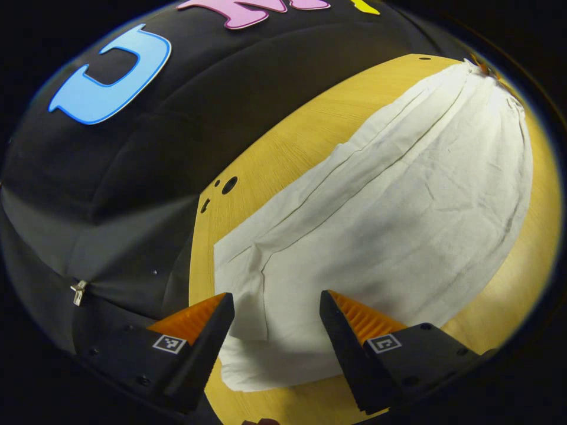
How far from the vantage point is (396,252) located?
0.121 metres

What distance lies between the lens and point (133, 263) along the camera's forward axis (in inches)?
17.75

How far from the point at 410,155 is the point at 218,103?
41.9cm

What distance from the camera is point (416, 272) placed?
101 mm

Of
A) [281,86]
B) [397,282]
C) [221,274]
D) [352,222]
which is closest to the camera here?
[397,282]

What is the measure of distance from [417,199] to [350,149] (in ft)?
0.412

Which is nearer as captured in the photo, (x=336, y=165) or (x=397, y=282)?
(x=397, y=282)

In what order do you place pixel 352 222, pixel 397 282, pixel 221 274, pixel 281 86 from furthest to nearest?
1. pixel 281 86
2. pixel 221 274
3. pixel 352 222
4. pixel 397 282

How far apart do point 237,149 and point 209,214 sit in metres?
0.219

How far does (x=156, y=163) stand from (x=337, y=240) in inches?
18.59

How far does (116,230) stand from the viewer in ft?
1.337

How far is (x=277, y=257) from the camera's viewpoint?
0.201m

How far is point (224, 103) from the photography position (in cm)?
36.8

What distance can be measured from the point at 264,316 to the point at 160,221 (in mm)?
504

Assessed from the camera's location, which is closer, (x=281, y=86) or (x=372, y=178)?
(x=372, y=178)

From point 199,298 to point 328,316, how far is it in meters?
0.250

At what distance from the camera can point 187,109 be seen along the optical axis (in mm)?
337

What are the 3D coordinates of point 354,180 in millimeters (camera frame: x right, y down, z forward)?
(73, -38, 183)

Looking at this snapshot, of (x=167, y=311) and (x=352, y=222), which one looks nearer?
(x=352, y=222)

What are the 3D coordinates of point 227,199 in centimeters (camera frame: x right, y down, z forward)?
(-12.4, -3.4, 40.3)

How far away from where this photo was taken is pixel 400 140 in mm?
162

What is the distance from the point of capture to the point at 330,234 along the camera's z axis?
0.565 ft

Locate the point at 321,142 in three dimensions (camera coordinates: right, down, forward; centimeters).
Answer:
(6.4, -13.2, 29.0)
